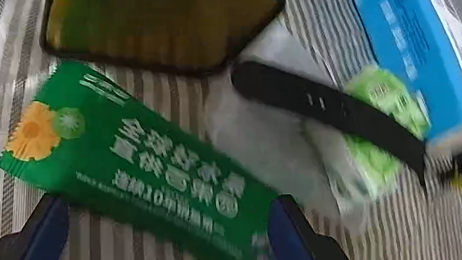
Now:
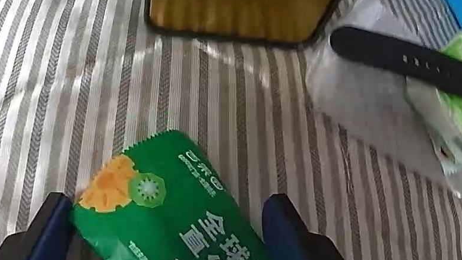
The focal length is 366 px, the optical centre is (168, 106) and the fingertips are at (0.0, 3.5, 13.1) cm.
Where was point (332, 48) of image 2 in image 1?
[234, 86]
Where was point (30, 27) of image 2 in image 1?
out of view
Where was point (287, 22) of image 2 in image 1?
[195, 51]
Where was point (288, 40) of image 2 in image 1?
[193, 68]
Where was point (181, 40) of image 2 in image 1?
[77, 64]
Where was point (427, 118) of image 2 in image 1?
[326, 157]
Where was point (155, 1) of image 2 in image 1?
[54, 21]
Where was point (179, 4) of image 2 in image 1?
[79, 27]
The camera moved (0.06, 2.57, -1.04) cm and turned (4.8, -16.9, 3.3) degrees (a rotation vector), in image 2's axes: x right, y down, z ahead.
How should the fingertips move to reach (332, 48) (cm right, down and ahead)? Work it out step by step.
Match in image 1: (234, 86)
Lens distortion: noticeable, but triangulation still works here
Without the rotation = (234, 86) rotated by (-4.8, 16.9, -3.3) degrees = (355, 109)
Parallax in y = 109 − 48 = 61 px
Pixels from centre = 109 − 106 = 3 px
Depth = (focal length × move down − pixels from centre × move ahead) ÷ parallax = (366 × 2.57 − 3 × (-1.04)) ÷ 61 = (940.62 − (-3.12)) ÷ 61 = 943.74 ÷ 61 = 15.5 cm
Right of the camera ≈ 7.6 cm
Down from the camera ≈ -2.7 cm
Offset = (right, down, depth) − fingertips = (7.6, -2.7, 15.5) − (0.0, 3.5, 13.1) = (7.6, -6.2, 2.4) cm
Between the fingers? no
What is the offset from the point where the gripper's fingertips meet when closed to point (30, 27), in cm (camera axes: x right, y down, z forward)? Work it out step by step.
Match in image 1: out of view, so can't triangulate
Depth ≈ 15.8 cm
Right of the camera ≈ -6.4 cm
Down from the camera ≈ -3.6 cm
Offset = (right, down, depth) − fingertips = (-6.4, -3.6, 15.8) − (0.0, 3.5, 13.1) = (-6.4, -7.1, 2.7) cm
Between the fingers? no
